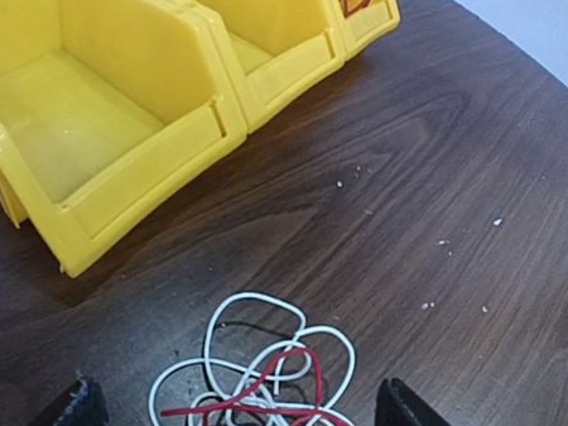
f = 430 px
For the fingers to point right at the yellow divided tray at <111, 63>, the wrist-cam view says move up.
The arm's lateral step to align the jaws with the yellow divided tray at <111, 63> is 8.1cm left.
Looking down the gripper's axis, the fingertips are behind the yellow divided tray at <111, 63> by 19.8cm.
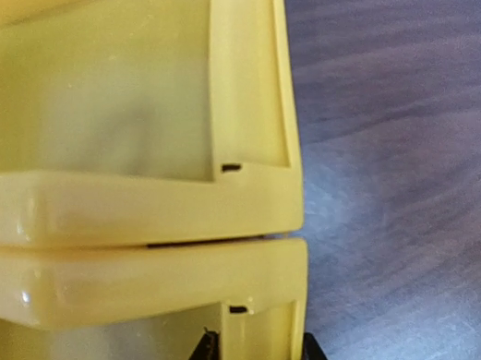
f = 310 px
For the fingers to point right at the yellow divided tray at <123, 105>, the wrist-cam view says move up.
The arm's lateral step to align the jaws with the yellow divided tray at <123, 105> is 5.4cm left.
Looking down the gripper's axis, the fingertips are behind the yellow divided tray at <123, 105> by 5.2cm.
